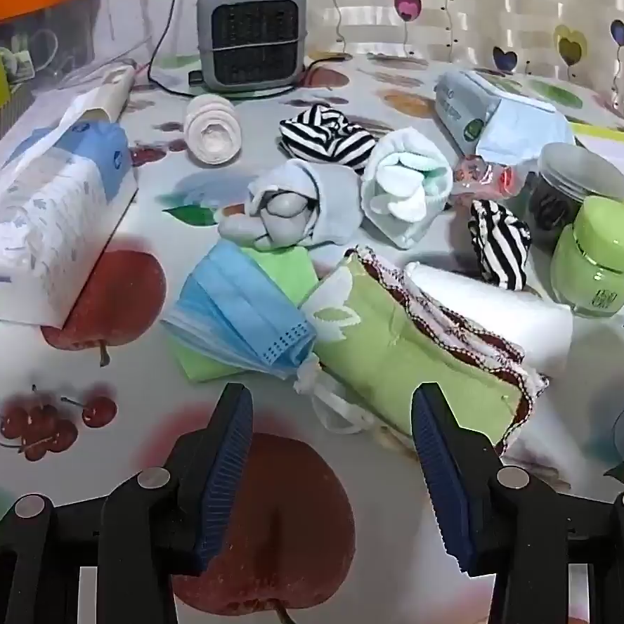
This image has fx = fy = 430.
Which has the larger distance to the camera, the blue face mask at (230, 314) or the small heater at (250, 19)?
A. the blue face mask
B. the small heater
B. the small heater
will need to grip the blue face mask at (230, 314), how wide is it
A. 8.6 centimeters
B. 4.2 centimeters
B. 4.2 centimeters
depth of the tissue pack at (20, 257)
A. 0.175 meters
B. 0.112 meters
A. 0.175 meters
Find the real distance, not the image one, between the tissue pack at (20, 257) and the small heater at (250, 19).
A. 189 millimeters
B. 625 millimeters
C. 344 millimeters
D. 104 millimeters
C. 344 millimeters
